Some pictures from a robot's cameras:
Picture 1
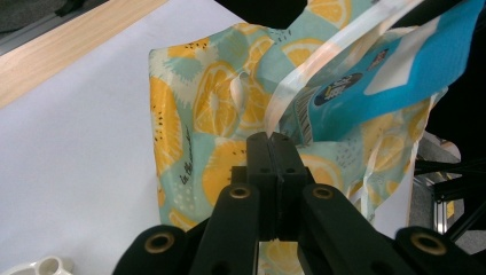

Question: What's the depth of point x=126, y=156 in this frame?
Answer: 28.0 cm.

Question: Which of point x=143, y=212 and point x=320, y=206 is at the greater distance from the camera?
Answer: Point x=143, y=212.

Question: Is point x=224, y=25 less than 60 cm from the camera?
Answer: Yep.

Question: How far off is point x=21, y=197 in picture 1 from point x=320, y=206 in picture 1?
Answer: 28.6 cm.

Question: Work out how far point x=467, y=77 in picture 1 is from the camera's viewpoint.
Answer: 111.0 cm.

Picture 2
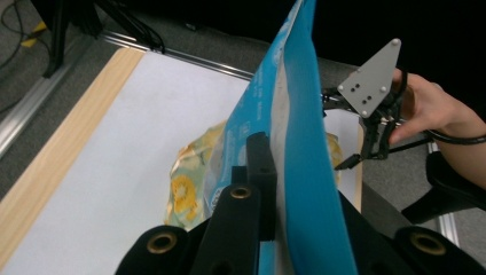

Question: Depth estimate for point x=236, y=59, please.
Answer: 145.9 cm.

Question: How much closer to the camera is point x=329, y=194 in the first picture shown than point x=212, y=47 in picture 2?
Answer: 139.5 cm.

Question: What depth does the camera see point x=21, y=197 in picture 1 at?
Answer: 23.2 cm.

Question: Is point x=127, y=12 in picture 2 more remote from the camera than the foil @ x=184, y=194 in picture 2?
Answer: Yep.

